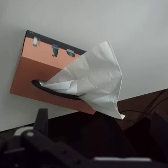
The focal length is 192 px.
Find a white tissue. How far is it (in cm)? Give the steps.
Location: (99, 78)
Edge pixels: (73, 61), (112, 117)
Size in the image = sqrt((112 - 73)^2 + (117 - 61)^2) = 68 px
Physical size: about 14.7 cm
Distance from the camera = focal length * physical size / size in the image = 192 * 14.7 / 68 = 41.5 cm
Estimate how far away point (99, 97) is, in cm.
40.9
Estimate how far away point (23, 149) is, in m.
0.11
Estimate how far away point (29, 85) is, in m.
0.45
